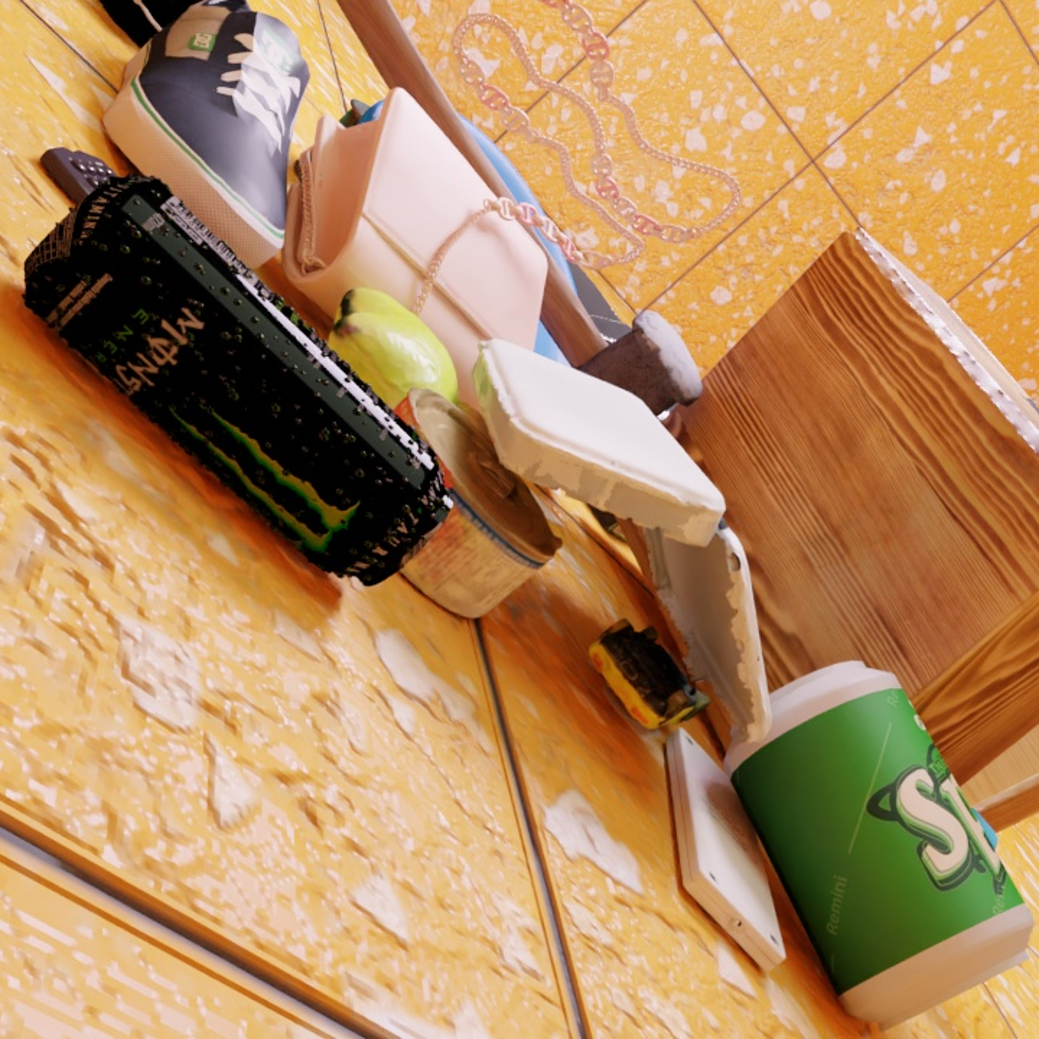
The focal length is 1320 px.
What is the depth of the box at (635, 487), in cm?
59.0
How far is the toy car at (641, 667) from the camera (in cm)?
61.1
